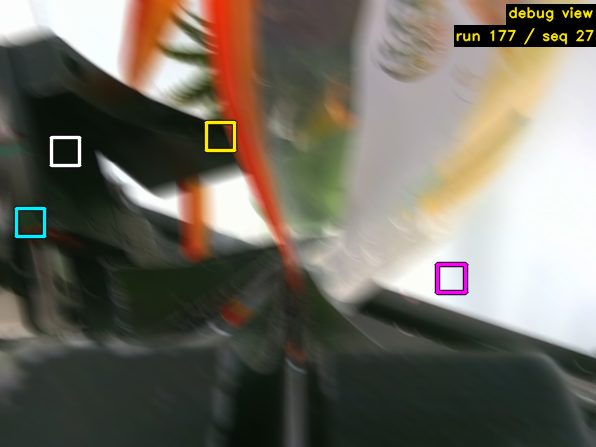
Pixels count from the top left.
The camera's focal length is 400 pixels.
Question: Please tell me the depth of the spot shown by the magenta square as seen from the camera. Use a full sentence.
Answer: Judging by eye, the spot shown by the magenta square is 36.2 cm from the camera.

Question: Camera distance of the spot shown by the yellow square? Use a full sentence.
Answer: The camera depth at the spot shown by the yellow square is 17.1 cm.

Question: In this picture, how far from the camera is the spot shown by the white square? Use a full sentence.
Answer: The picture puts the spot shown by the white square at a depth of 12.4 cm.

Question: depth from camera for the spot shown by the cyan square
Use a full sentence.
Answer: The camera depth at the spot shown by the cyan square is 10.7 cm.

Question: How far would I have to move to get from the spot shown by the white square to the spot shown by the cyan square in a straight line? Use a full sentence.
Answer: The real-world distance between the spot shown by the white square and the spot shown by the cyan square is approximately 2.9 cm.

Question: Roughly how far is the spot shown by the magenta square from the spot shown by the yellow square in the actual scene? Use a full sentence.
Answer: The spot shown by the magenta square and the spot shown by the yellow square are 27.2 cm apart.

